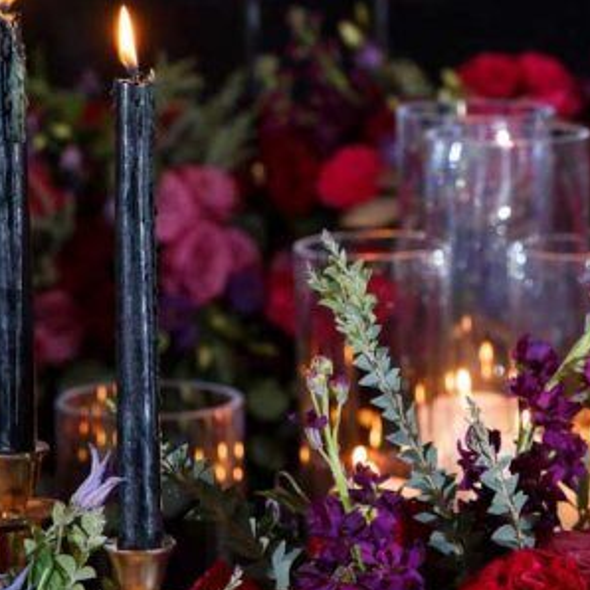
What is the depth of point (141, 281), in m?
1.068
